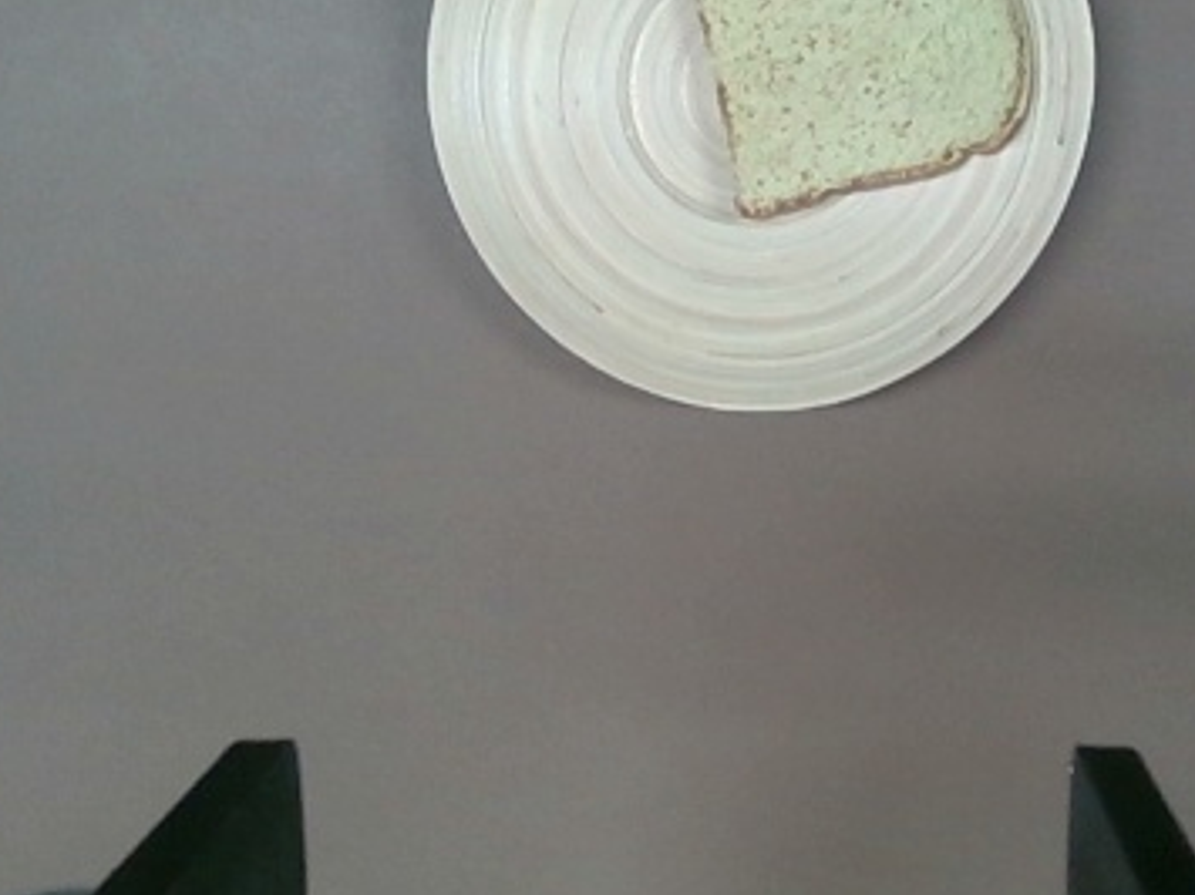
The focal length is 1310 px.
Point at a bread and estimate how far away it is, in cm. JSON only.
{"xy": [873, 55], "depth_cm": 59.6}
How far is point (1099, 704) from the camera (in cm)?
66.7
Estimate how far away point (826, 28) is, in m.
0.598
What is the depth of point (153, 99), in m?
0.633
